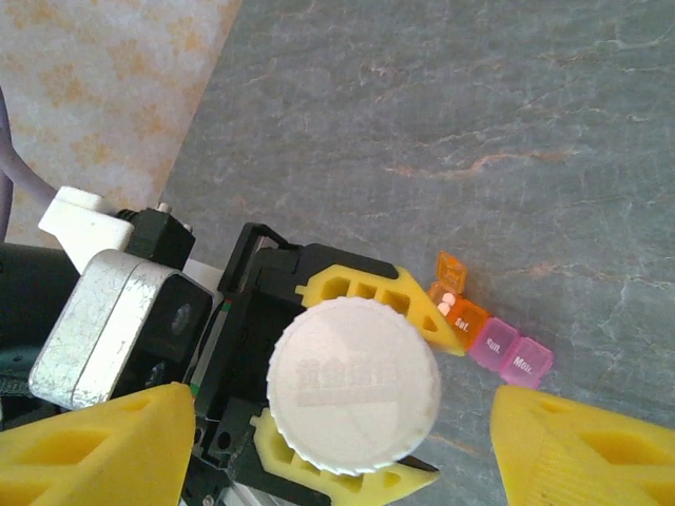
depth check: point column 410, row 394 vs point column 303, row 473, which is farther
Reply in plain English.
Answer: Point column 303, row 473 sits farther back.
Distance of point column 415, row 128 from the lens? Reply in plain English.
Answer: Looks like 43.1 centimeters.
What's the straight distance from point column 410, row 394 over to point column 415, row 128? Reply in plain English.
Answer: ~37.9 centimeters
